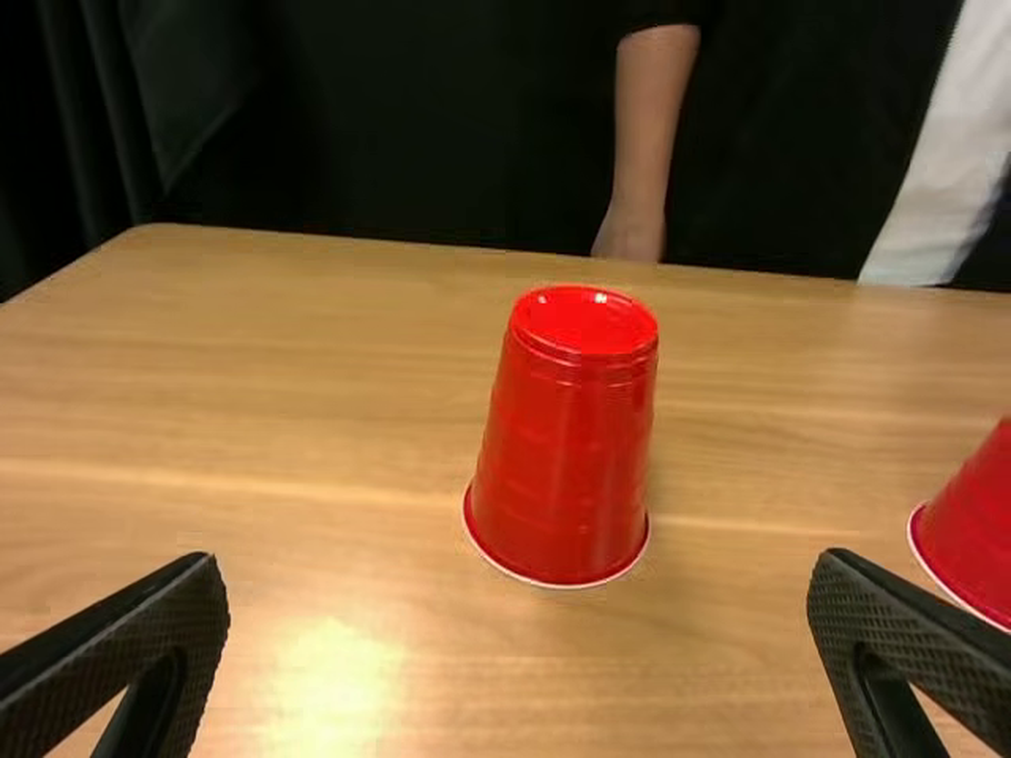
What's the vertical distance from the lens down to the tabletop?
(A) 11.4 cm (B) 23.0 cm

B

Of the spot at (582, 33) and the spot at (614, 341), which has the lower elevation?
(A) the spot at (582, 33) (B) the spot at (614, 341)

B

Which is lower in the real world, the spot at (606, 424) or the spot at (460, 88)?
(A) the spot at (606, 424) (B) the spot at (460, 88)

A

